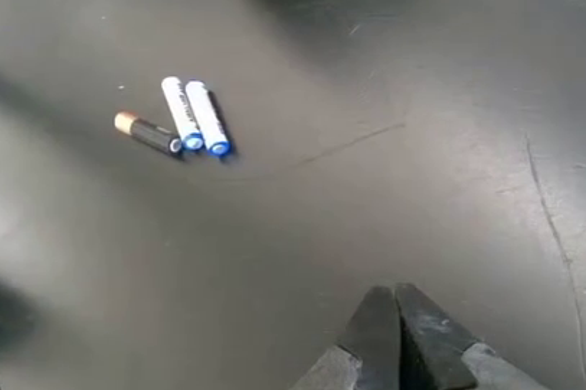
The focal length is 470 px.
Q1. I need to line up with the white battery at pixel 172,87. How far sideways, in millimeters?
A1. 97mm to the left

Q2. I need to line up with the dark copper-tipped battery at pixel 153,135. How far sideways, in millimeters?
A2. 105mm to the left

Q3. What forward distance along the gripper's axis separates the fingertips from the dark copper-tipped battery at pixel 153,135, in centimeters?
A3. Approx. 13.8cm

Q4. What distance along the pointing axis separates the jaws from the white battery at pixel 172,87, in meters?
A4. Approx. 0.151m

